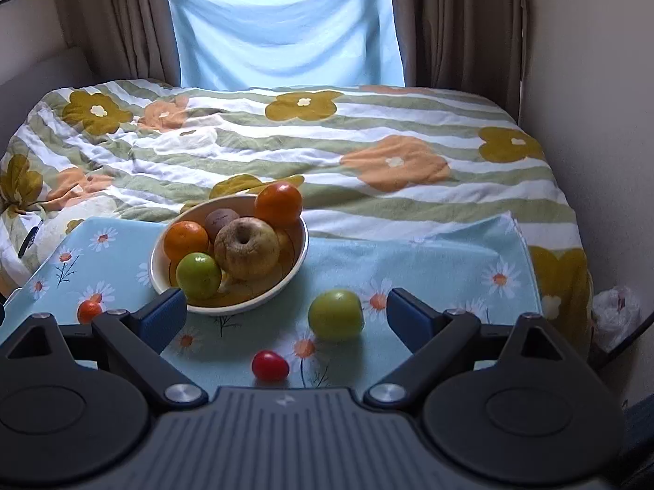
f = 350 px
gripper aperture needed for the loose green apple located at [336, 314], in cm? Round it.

5 cm.

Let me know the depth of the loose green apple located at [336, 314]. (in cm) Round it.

31 cm.

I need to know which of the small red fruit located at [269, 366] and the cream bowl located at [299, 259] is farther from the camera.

The cream bowl.

